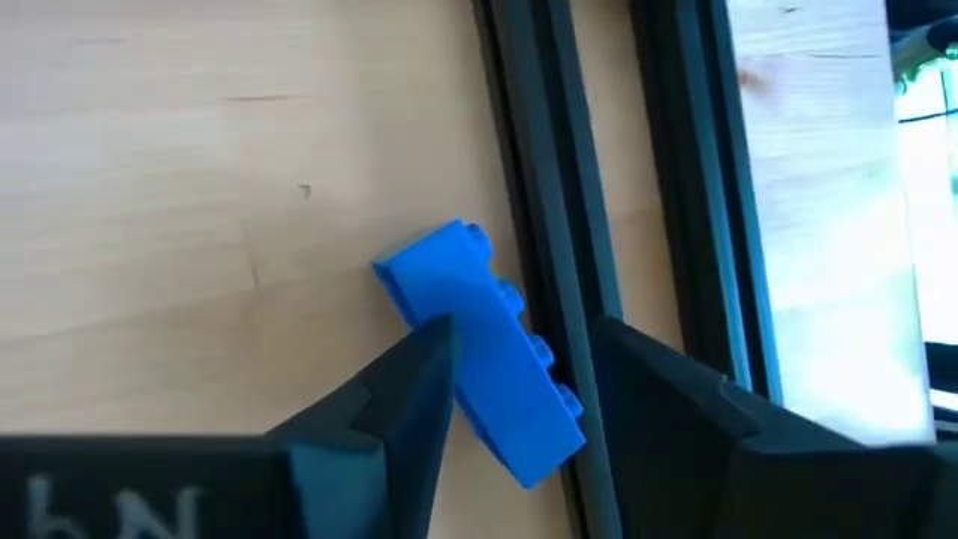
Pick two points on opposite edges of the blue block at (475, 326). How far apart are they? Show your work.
Physical size ≈ 6.5 cm
Edge pixels: (422, 240), (561, 463)
Size in the image = sqrt((561 - 422)^2 + (463 - 240)^2) = 263 px
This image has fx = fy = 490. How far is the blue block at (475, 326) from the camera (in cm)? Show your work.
Depth = focal length * physical size / size in the image = 490 * 6.5 / 263 = 12.1 cm
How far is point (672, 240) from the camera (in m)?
0.16
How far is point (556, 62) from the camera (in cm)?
13.9
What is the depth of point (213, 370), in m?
0.12
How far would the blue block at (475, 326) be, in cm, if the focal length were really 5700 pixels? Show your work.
Depth = focal length * physical size / size in the image = 5700 * 6.5 / 263 = 140.9 cm
